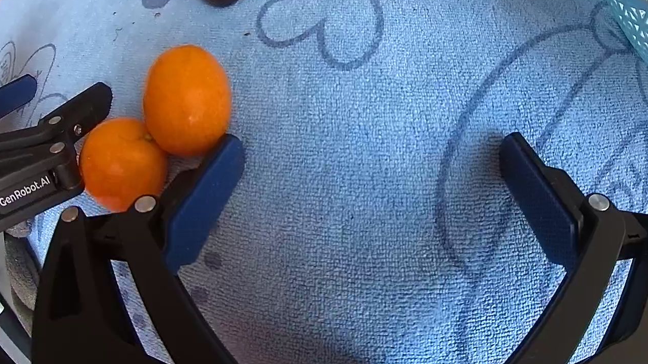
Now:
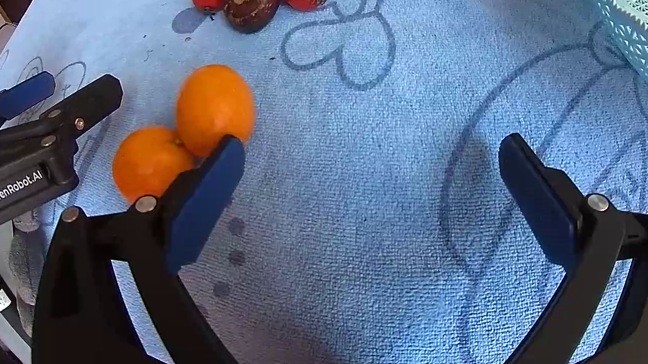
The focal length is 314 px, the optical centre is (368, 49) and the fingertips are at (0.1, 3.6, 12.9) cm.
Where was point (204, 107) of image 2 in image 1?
[177, 95]
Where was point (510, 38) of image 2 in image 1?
[509, 15]
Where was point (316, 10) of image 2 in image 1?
out of view
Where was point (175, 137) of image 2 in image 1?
[144, 130]
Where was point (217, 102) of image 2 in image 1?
[191, 89]
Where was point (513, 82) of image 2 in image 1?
[512, 63]
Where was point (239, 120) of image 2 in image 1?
[215, 111]
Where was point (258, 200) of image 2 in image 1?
[234, 196]
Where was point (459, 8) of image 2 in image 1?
out of view
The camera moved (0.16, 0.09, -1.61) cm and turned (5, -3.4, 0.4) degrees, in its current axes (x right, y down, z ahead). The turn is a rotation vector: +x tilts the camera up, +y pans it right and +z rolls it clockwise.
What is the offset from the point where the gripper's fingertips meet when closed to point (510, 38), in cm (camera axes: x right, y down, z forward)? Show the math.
Match in image 1: (509, 15)
Lens distortion: small
Without the rotation = (509, 15) rotated by (-5, 3.4, -0.4) degrees = (531, 41)
Disparity in x = 531 - 510 = 21 px
Pixels from centre = 531 - 368 = 163 px
Depth = (focal length * move right - pixels from centre * move ahead) / disparity = (314 * 0.16 - 163 * (-1.61)) / 21 = (50.24 - (-262.43)) / 21 = 312.67 / 21 = 14.9 cm
Right of the camera ≈ 7.3 cm
Down from the camera ≈ -0.6 cm
Offset = (right, down, depth) - fingertips = (7.3, -0.6, 14.9) - (0.1, 3.6, 12.9) = (7.2, -4.2, 2.0) cm
Is that point where the fingertips would close? no
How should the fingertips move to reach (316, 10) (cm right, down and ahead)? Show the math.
Match in image 1: out of view, so can't triangulate
Estimated depth ≈ 18.2 cm
Right of the camera = (x - centre x) * depth / focal length = (316 - 368) * 18.2 / 314 = -3.0 cm
Down from the camera = (y - centre y) * depth / focal length = (10 - 49) * 18.2 / 314 = -2.3 cm
Offset = (right, down, depth) - fingertips = (-3.0, -2.3, 18.2) - (0.1, 3.6, 12.9) = (-3.1, -5.9, 5.3) cm
Is that point where the fingertips would close? no
